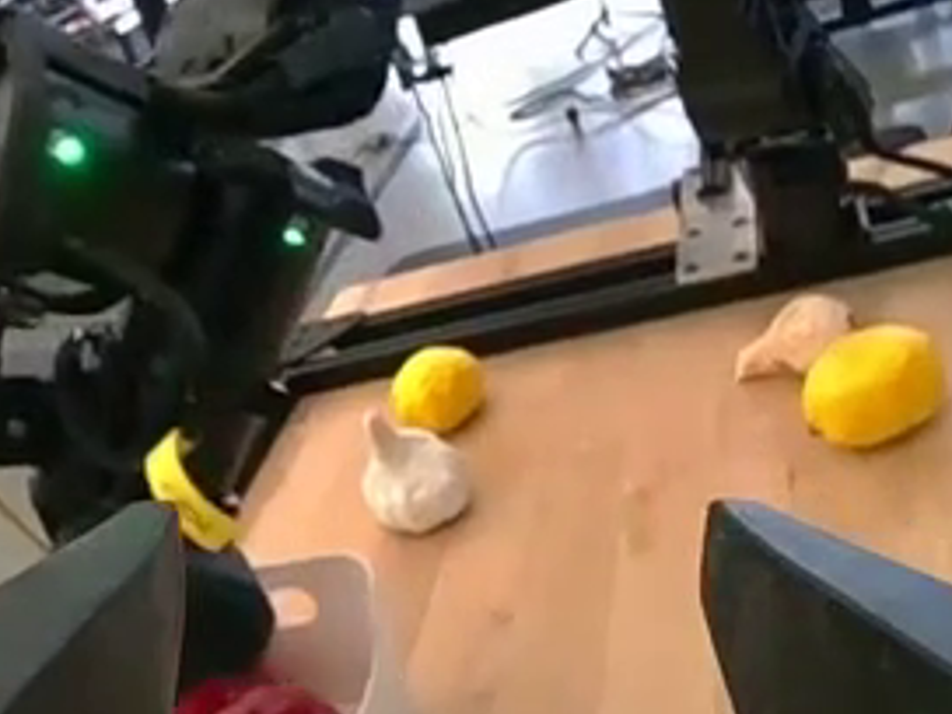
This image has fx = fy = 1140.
Is the yellow lemon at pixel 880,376 less than 3 cm wide? No
Moving the whitish garlic bulb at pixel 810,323 toward the white basket at pixel 327,656: is that a move to the left or to the right in this view? Left
Which side is the white basket at pixel 327,656 on compared to the yellow lemon in the image, right or left? Left
Tell me if the white basket at pixel 327,656 is up or down from the yellow lemon in this photo. Down
Say whether the whitish garlic bulb appears up or down from the white basket at pixel 327,656 in the image. Up
